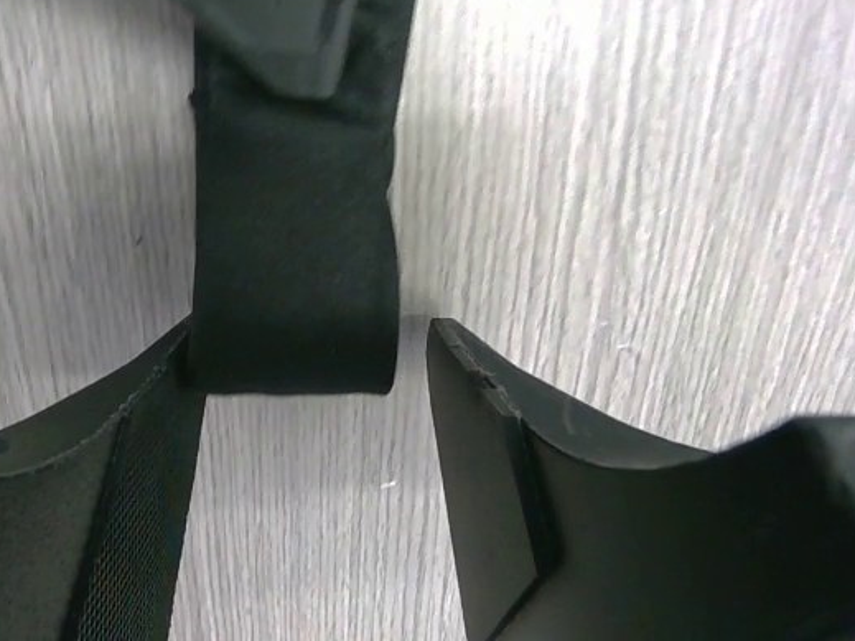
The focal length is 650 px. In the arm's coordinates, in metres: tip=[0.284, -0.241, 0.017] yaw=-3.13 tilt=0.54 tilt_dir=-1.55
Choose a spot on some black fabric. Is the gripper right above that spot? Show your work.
Black fabric: at (295, 304)
Going straight down, the gripper lands at: (324, 328)
Gap right in the picture ≈ -0.005 m
Gap up in the picture ≈ 0.015 m
Picture right, in the arm's axes = (cos(yaw), sin(yaw)) = (cos(-3.13), sin(-3.13)) = (-1.000, -0.012)
Picture up, in the arm's axes = (-sin(yaw), cos(yaw)) = (0.012, -1.000)
Move = gap right × picture right + gap up × picture up = -0.005 × (-1.000, -0.012) + 0.015 × (0.012, -1.000) = (0.005, -0.015) m
Goal = tip + move = (0.284, -0.241) + (0.005, -0.015) = (0.289, -0.256) m
Distance to move = √(0.005² + (-0.015)²) = 0.016 m
Lined up (within 0.02 m)? 0.016 < 0.02, so yes
